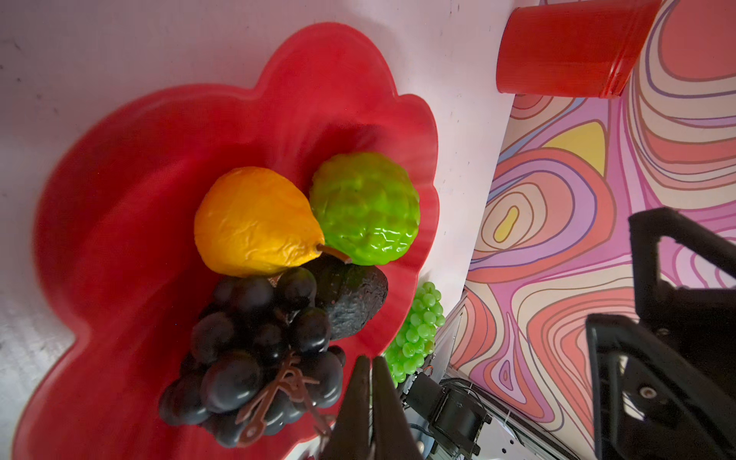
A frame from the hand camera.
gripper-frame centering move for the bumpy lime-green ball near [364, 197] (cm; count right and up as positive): (-0.1, 3.5)
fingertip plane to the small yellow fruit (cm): 3.5
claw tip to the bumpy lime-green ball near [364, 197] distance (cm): 8.6
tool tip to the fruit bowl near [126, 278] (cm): 8.9
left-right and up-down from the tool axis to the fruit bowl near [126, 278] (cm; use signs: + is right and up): (-8.2, 3.3)
